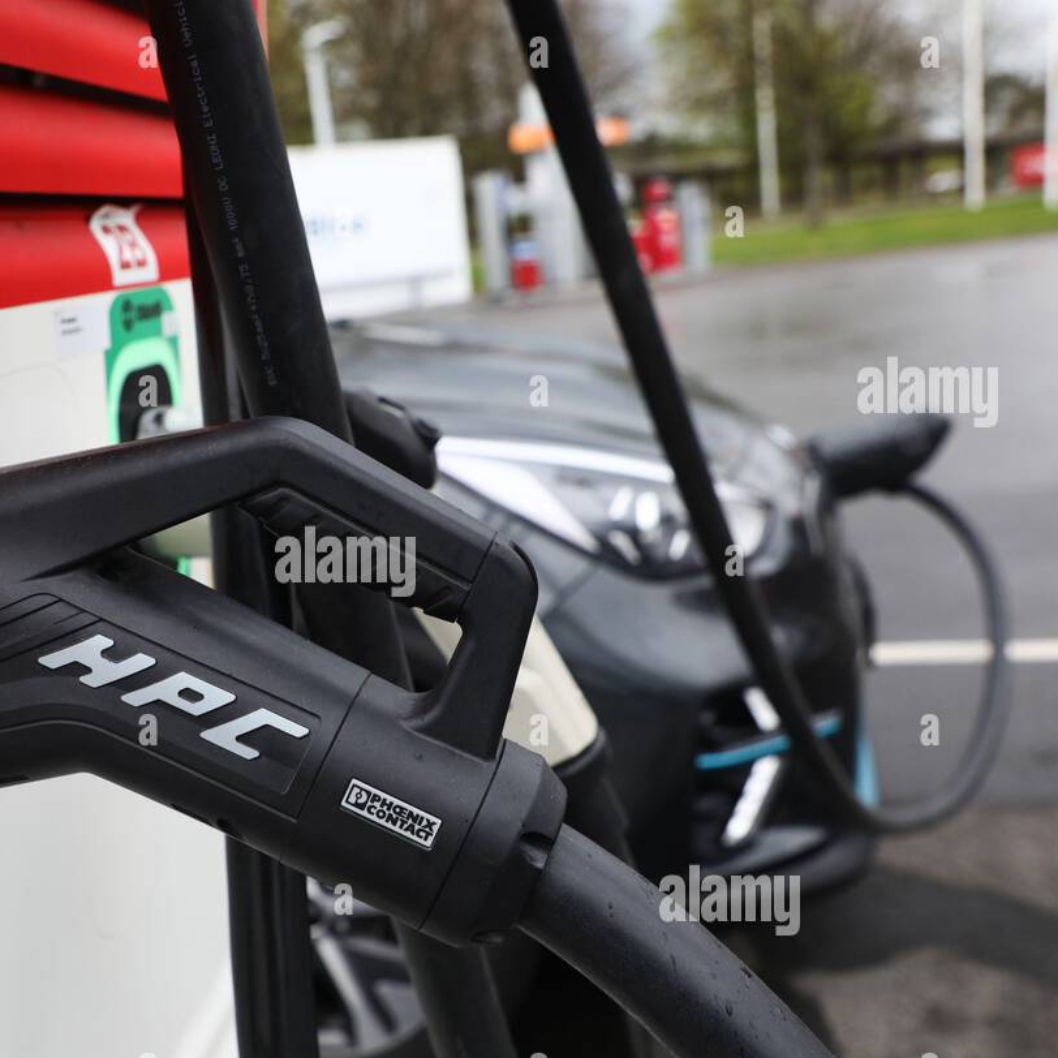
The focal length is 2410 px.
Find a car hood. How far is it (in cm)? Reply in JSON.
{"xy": [532, 390], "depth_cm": 423.5}
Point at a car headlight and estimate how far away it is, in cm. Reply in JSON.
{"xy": [598, 499], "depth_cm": 377.7}
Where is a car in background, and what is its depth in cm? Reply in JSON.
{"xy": [623, 632], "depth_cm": 364.4}
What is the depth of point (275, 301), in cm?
179.8
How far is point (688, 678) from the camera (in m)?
3.615
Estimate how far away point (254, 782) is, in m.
1.722
